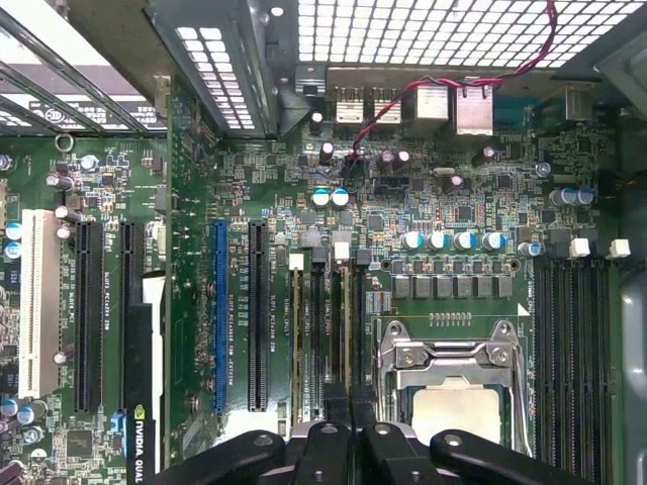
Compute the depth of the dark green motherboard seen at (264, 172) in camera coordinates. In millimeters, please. 200 mm
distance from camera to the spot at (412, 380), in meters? 0.193 m
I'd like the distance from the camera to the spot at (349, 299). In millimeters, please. 197 mm
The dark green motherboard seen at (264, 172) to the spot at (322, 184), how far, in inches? 1.2 in
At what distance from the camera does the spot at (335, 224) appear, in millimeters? 201 mm
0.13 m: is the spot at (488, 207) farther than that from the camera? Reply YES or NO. YES
